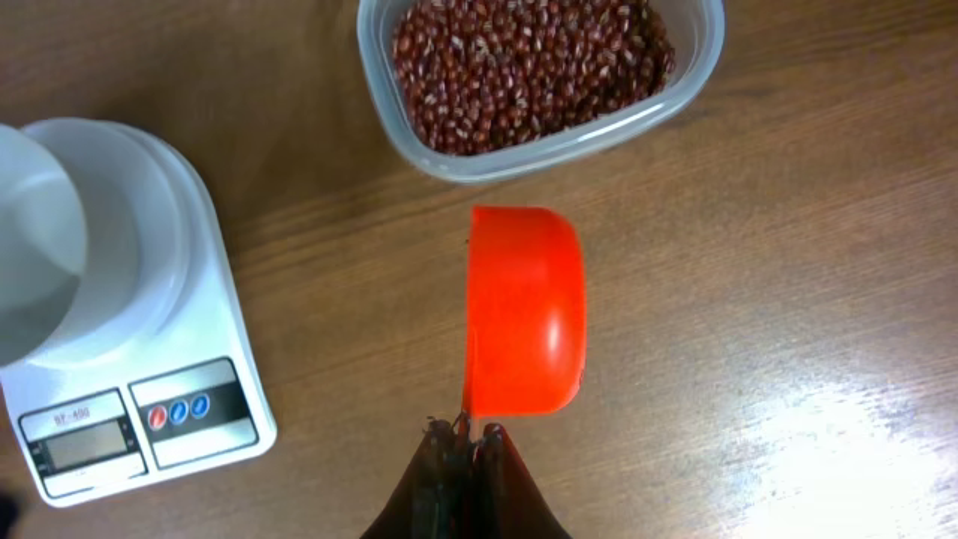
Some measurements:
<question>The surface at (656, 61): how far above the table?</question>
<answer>4.0 centimeters</answer>
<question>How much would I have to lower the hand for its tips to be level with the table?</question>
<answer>19.7 centimeters</answer>
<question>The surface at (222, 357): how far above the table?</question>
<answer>2.2 centimeters</answer>
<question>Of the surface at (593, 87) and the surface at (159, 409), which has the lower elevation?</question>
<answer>The surface at (159, 409)</answer>
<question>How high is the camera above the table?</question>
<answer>29.2 centimeters</answer>
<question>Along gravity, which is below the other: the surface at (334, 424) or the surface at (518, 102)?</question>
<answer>The surface at (334, 424)</answer>
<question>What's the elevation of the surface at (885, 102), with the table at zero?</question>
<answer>0.0 centimeters</answer>
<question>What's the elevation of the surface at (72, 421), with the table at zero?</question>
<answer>2.1 centimeters</answer>
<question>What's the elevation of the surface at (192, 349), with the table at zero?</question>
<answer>2.3 centimeters</answer>
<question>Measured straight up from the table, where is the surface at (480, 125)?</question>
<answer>5.2 centimeters</answer>
